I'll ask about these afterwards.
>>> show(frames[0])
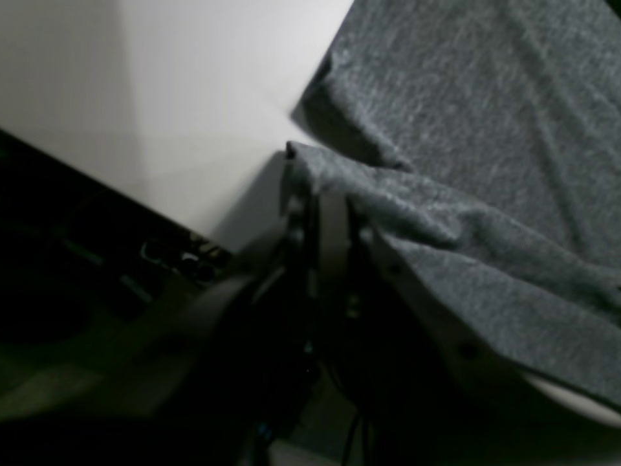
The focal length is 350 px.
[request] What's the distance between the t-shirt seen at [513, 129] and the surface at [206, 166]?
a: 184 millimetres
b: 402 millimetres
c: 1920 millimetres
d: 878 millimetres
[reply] a
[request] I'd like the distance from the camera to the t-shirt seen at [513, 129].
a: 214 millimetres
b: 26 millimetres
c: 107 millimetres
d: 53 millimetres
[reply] a
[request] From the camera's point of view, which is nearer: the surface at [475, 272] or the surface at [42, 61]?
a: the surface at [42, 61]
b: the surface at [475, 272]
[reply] a
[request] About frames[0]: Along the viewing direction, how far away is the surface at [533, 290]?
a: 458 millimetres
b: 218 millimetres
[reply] b
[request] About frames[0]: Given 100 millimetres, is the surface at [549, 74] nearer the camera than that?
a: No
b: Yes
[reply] a
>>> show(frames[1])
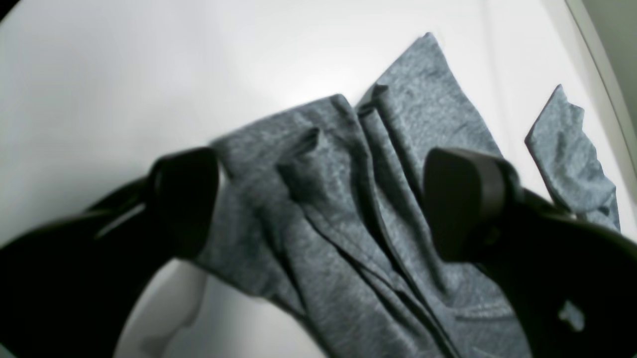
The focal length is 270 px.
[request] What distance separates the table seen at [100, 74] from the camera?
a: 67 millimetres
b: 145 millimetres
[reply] b
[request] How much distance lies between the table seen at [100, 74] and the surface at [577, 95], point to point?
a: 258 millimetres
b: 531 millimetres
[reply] b
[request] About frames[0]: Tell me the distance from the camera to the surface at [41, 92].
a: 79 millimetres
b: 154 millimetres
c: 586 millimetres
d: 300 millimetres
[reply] b
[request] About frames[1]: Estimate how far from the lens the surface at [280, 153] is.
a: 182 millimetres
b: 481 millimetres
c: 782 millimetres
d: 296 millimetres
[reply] a
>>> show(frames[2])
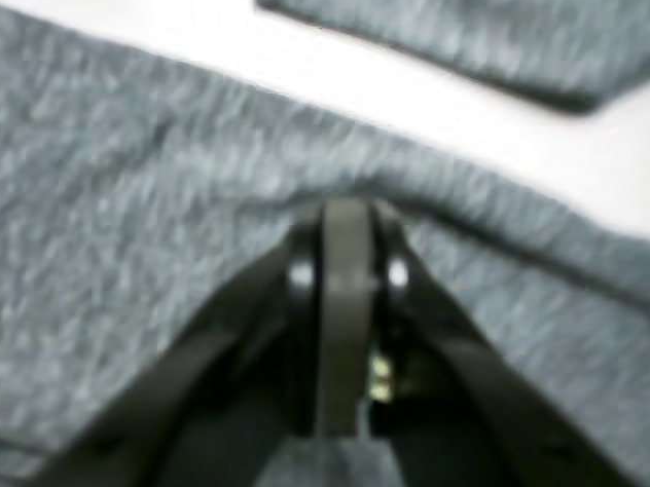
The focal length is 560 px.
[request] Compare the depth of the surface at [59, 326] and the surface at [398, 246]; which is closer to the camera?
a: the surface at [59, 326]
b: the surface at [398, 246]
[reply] b
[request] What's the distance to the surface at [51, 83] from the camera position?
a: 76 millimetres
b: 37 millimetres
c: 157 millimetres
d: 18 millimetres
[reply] c
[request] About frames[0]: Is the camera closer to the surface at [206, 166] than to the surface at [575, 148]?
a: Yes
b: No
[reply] a
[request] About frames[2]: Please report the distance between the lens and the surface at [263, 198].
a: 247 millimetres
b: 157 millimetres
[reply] b
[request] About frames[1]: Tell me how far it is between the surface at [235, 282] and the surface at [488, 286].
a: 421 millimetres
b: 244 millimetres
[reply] b
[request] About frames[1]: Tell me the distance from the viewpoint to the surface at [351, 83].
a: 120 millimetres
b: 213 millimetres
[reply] b
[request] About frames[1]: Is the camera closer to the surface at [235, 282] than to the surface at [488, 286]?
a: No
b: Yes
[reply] b
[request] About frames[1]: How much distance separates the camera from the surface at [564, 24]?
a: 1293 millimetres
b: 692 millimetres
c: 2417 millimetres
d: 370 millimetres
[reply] d
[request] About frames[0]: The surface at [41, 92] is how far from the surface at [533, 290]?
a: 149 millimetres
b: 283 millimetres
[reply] b
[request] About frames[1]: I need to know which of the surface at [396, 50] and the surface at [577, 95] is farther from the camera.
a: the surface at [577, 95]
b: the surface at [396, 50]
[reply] a
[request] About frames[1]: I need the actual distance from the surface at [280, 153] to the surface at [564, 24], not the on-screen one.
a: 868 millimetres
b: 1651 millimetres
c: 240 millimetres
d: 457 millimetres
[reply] d
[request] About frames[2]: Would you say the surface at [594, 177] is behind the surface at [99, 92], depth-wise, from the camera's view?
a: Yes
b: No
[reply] a
